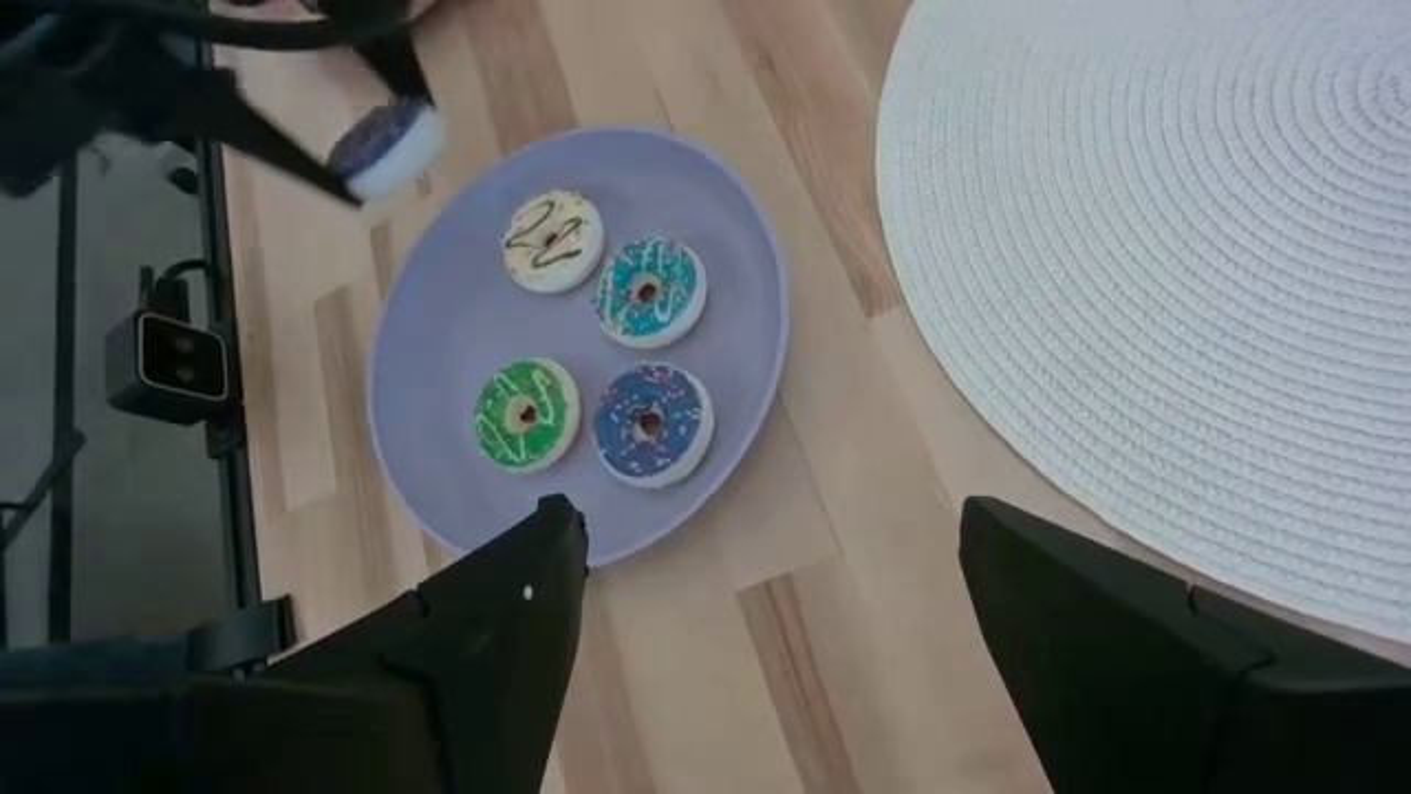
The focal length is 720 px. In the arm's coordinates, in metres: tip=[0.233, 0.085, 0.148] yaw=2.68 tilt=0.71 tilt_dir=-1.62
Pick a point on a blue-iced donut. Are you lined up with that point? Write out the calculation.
Blue-iced donut: at (653, 420)
Spot straight below the gripper: (888, 571)
Offset right in the picture ≈ -0.084 m
Offset up in the picture ≈ 0.059 m
Picture right, in the arm's axes = (cos(yaw), sin(yaw)) = (cos(2.68), sin(2.68)) = (-0.895, 0.445)
Picture up, in the arm's axes = (-sin(yaw), cos(yaw)) = (-0.445, -0.895)
Move = offset right * picture right + offset up * picture up = -0.084 * (-0.895, 0.445) + 0.059 * (-0.445, -0.895) = (0.049, -0.090) m
Target = tip + move = (0.233, 0.085) + (0.049, -0.090) = (0.282, -0.005) m
Distance to move = sqrt(0.049^2 + (-0.090)^2) = 0.102 m
Lined up (within 0.02 m)? 0.102 >= 0.02, so no
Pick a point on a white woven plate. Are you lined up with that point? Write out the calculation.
White woven plate: at (1143, 151)
Spot straight below the gripper: (888, 571)
Offset right in the picture ≈ 0.103 m
Offset up in the picture ≈ 0.150 m
Picture right, in the arm's axes = (cos(yaw), sin(yaw)) = (cos(2.68), sin(2.68)) = (-0.895, 0.445)
Picture up, in the arm's axes = (-sin(yaw), cos(yaw)) = (-0.445, -0.895)
Move = offset right * picture right + offset up * picture up = 0.103 * (-0.895, 0.445) + 0.150 * (-0.445, -0.895) = (-0.159, -0.088) m
Target = tip + move = (0.233, 0.085) + (-0.159, -0.088) = (0.074, -0.003) m
Distance to move = sqrt((-0.159)^2 + (-0.088)^2) = 0.182 m
Lined up (within 0.02 m)? 0.182 >= 0.02, so no
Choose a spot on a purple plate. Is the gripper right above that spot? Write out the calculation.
Purple plate: at (468, 323)
Spot straight below the gripper: (888, 571)
Offset right in the picture ≈ -0.184 m
Offset up in the picture ≈ 0.116 m
Picture right, in the arm's axes = (cos(yaw), sin(yaw)) = (cos(2.68), sin(2.68)) = (-0.895, 0.445)
Picture up, in the arm's axes = (-sin(yaw), cos(yaw)) = (-0.445, -0.895)
Move = offset right * picture right + offset up * picture up = -0.184 * (-0.895, 0.445) + 0.116 * (-0.445, -0.895) = (0.113, -0.186) m
Target = tip + move = (0.233, 0.085) + (0.113, -0.186) = (0.346, -0.101) m
Distance to move = sqrt(0.113^2 + (-0.186)^2) = 0.218 m
Lined up (within 0.02 m)? 0.218 >= 0.02, so no
